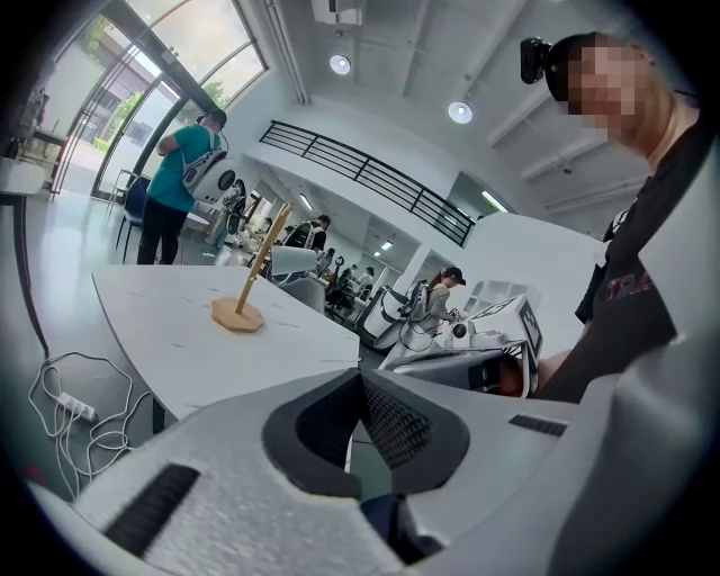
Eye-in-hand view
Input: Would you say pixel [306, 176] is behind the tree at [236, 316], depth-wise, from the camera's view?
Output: yes
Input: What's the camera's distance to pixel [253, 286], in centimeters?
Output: 65.7 cm
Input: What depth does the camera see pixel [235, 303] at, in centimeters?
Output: 45.2 cm
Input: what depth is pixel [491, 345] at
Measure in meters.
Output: 0.136 m
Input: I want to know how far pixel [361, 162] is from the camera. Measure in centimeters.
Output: 354.3 cm
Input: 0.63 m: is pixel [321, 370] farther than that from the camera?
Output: no
